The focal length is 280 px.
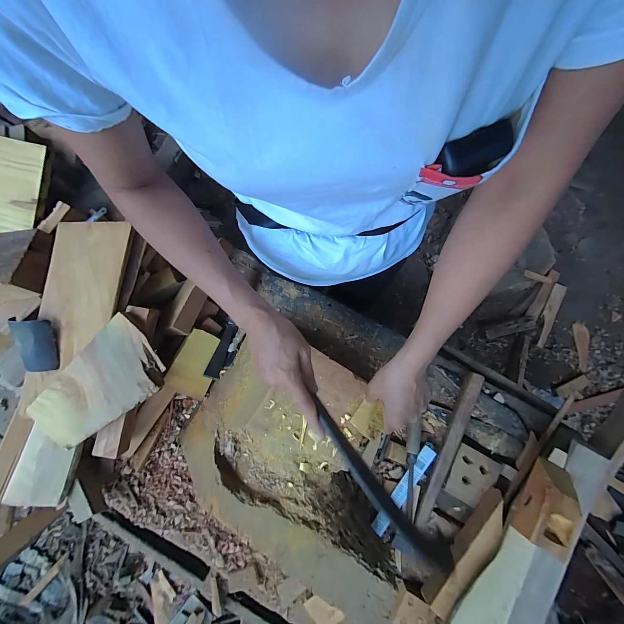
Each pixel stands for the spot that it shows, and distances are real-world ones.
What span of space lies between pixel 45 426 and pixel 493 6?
0.761 meters

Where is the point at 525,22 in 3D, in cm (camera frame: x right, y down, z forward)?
(9.6, -13.1, 12.8)

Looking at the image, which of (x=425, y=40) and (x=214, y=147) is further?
(x=214, y=147)

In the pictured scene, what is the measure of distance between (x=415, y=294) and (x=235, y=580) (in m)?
1.160

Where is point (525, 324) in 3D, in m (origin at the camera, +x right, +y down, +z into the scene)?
(0.931, 0.053, 1.240)

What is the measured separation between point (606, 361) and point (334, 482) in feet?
4.633

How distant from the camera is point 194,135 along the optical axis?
0.168 metres

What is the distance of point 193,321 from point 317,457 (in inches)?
14.53

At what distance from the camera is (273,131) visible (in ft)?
0.553

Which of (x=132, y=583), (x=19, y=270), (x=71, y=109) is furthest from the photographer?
(x=132, y=583)

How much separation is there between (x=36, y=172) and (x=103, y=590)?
1.413 m

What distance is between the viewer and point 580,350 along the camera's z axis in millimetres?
1237

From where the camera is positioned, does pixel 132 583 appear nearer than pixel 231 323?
No

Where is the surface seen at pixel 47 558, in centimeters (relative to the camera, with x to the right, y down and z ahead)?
(-100.0, 93.1, 107.7)

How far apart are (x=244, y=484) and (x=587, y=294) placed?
5.328 feet

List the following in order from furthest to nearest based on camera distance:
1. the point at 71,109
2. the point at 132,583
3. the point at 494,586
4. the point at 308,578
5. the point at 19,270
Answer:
1. the point at 132,583
2. the point at 19,270
3. the point at 494,586
4. the point at 308,578
5. the point at 71,109

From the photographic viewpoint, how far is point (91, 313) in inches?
21.78

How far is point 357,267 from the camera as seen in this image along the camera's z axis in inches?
16.07

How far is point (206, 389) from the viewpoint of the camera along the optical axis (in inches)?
24.71

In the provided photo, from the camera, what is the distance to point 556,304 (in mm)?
1274

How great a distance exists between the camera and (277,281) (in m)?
0.695

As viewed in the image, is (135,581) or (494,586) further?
(135,581)

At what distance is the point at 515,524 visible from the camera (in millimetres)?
491
